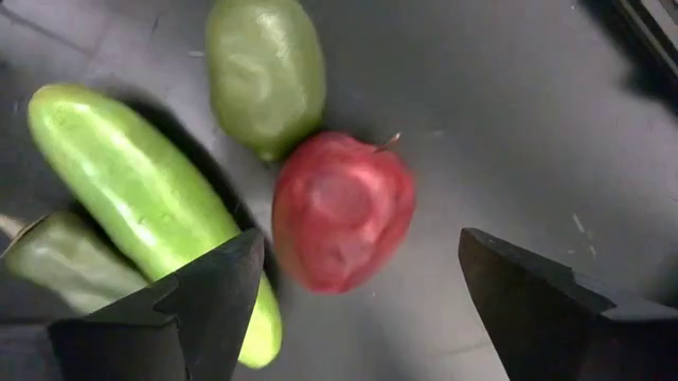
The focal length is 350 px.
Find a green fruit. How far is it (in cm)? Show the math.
Location: (265, 69)
Edges: (210, 80), (325, 80)
Span in the image = 325 - 210 = 115 px
Actual span ~ 5.3 cm
Distance = focal length * actual span / span in the image = 350 * 5.3 / 115 = 16.1 cm
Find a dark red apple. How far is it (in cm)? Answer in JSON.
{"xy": [341, 210], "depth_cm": 15.1}
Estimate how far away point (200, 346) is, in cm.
6.6
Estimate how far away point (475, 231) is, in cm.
10.3
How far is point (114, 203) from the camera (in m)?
0.155
